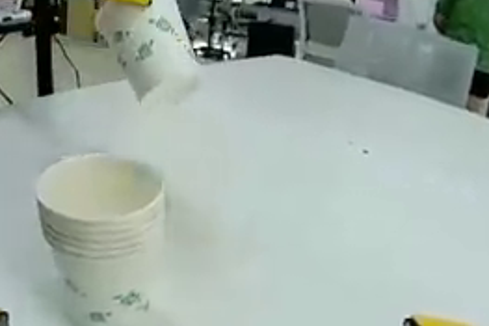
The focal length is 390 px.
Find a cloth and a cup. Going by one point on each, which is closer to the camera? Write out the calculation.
Cloth: at (471, 13), depth ≈ 184.3 cm
Cup: at (149, 41), depth ≈ 28.8 cm
Comparison: 28.8 < 184.3
Closer to the camera: cup
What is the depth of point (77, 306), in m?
0.22
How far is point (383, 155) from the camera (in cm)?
57.3
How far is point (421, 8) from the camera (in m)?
4.01
